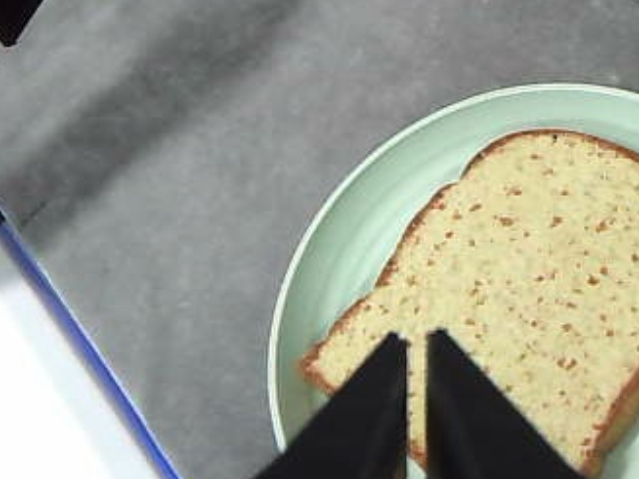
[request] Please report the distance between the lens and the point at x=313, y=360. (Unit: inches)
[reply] 13.6 inches
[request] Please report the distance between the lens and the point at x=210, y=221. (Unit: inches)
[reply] 17.2 inches
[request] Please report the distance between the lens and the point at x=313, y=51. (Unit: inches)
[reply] 18.0 inches
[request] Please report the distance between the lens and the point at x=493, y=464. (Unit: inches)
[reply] 3.4 inches
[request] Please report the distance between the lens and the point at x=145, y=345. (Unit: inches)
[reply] 16.5 inches
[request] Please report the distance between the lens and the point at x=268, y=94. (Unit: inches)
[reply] 18.0 inches
